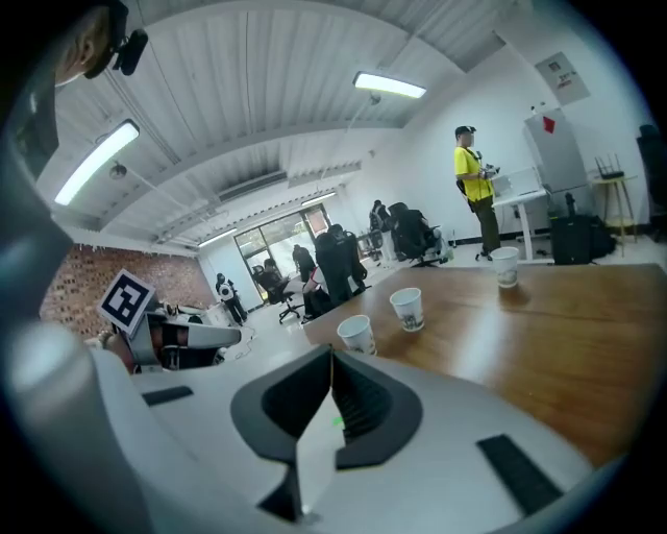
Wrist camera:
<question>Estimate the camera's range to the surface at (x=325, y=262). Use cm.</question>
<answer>About 142.9 cm</answer>
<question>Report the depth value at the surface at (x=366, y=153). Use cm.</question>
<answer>About 382.2 cm</answer>
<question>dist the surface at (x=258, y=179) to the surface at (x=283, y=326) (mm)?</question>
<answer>About 2808 mm</answer>
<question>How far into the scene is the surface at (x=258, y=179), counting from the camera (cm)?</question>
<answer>About 266.1 cm</answer>
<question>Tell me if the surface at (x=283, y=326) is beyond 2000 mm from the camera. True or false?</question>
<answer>True</answer>
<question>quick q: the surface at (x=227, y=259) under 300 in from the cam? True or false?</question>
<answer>True</answer>
